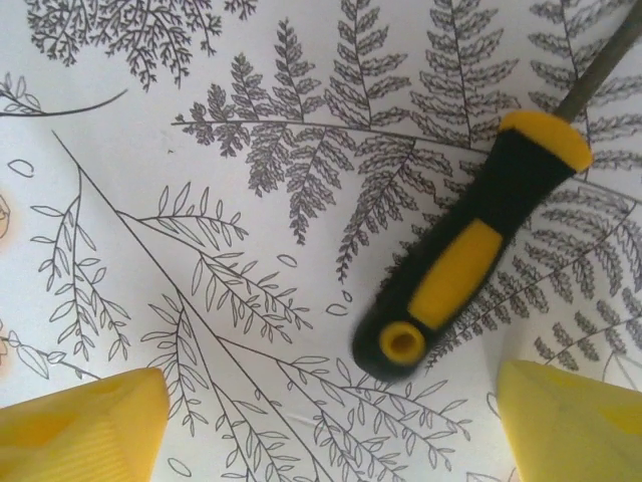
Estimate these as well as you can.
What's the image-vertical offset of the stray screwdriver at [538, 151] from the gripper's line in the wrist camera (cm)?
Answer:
5.4 centimeters up
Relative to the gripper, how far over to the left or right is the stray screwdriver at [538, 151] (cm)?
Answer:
4.1 centimeters right
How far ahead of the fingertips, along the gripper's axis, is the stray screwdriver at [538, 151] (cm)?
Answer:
roughly 0.9 centimeters
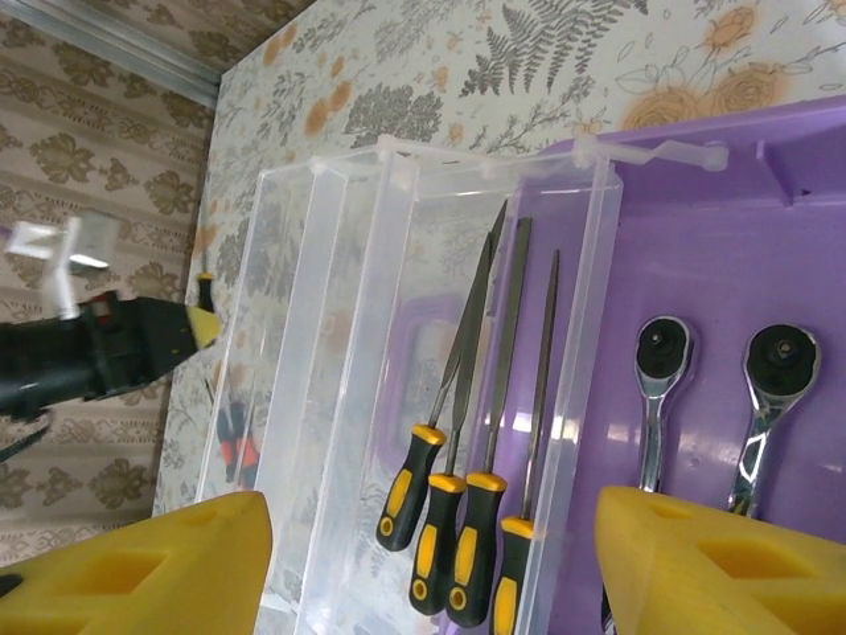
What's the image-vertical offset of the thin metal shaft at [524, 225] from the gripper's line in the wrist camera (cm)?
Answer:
1.0 centimeters up
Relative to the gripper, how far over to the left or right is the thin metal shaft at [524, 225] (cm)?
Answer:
4.5 centimeters right
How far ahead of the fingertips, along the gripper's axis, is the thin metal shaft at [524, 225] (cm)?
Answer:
roughly 16.2 centimeters
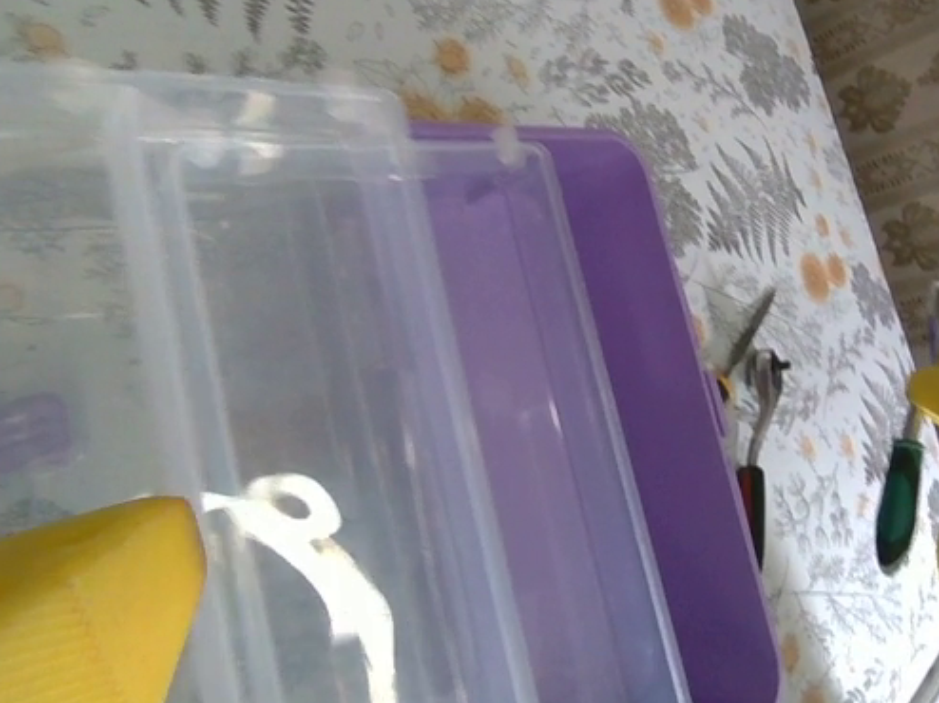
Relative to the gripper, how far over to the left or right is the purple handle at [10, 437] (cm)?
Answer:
16.7 centimeters left
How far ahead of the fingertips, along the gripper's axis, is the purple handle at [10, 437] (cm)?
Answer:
roughly 10.5 centimeters
